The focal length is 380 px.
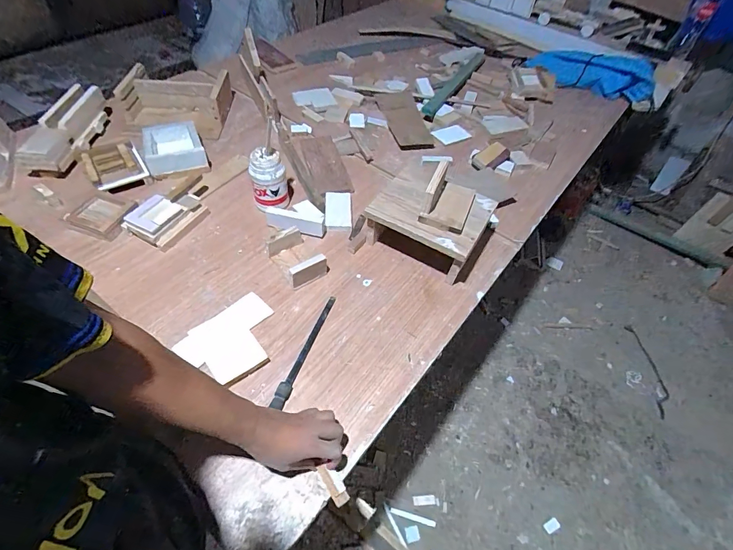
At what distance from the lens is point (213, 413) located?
44.8 cm

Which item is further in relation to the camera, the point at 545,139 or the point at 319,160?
the point at 545,139

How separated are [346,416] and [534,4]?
1.822 meters

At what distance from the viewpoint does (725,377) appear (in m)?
1.561

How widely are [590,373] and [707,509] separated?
0.511 m

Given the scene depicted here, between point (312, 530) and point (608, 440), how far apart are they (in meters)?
1.054

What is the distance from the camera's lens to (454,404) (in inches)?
54.34

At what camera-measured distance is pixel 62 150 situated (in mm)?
873

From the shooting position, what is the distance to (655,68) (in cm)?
145.6

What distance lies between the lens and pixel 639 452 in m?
1.311

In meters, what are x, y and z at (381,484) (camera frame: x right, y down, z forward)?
(0.049, 0.674, 1.213)

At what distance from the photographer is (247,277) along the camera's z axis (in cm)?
76.9

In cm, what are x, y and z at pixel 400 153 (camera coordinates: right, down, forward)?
(9.5, -34.4, 106.7)

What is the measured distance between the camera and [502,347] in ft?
5.030

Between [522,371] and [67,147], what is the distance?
1.585 m

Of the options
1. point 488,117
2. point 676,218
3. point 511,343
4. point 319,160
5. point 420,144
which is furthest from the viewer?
point 676,218

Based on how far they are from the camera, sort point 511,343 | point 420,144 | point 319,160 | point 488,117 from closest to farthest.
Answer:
point 319,160
point 420,144
point 488,117
point 511,343

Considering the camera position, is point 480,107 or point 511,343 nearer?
point 480,107

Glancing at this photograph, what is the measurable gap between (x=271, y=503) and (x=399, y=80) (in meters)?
1.211

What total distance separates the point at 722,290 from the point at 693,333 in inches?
12.96

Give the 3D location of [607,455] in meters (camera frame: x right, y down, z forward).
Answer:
(0.836, 0.625, 1.303)

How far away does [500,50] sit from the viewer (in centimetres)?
152.6
